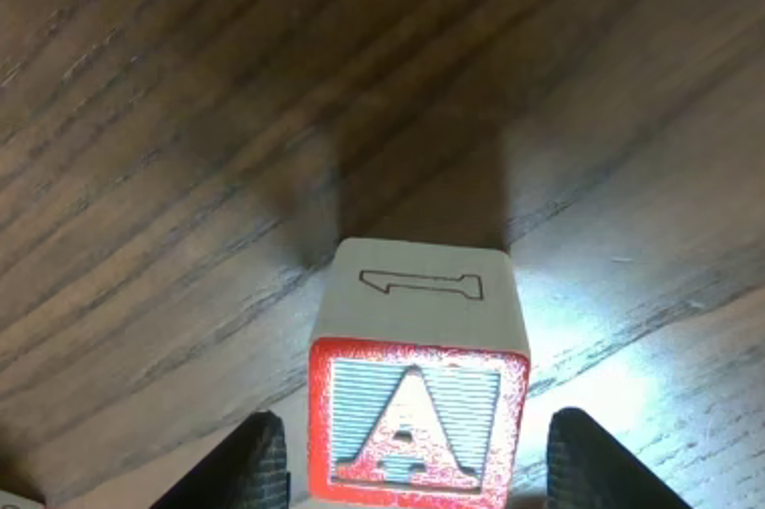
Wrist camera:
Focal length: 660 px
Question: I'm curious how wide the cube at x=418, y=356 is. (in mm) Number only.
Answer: 29

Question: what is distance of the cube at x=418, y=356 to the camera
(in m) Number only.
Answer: 0.087

